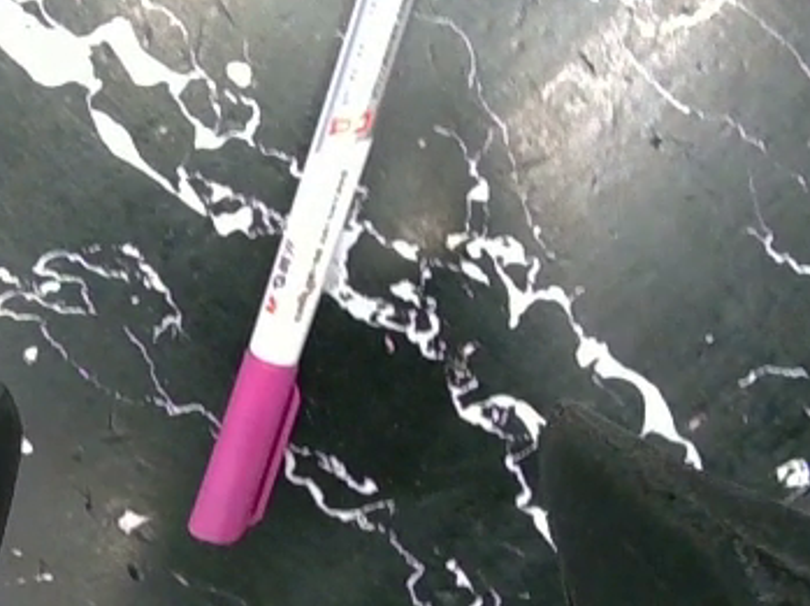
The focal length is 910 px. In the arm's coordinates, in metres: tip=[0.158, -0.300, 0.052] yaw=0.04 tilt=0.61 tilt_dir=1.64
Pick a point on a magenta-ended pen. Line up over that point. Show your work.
Magenta-ended pen: at (251, 439)
Spot straight below the gripper: (279, 359)
Error right in the image: about -0.006 m
Error up in the image: about -0.018 m
Image right, in the arm's axes = (cos(yaw), sin(yaw)) = (cos(0.04), sin(0.04)) = (0.999, 0.040)
Image up, in the arm's axes = (-sin(yaw), cos(yaw)) = (-0.040, 0.999)
Move = error right * image right + error up * image up = -0.006 * (0.999, 0.040) + (-0.018) * (-0.040, 0.999) = (-0.005, -0.018) m
Target = tip + move = (0.158, -0.300) + (-0.005, -0.018) = (0.153, -0.318) m
Distance to move = sqrt((-0.005)^2 + (-0.018)^2) = 0.019 m
Lined up to begin with (within 0.02 m)? 0.019 < 0.02, so yes
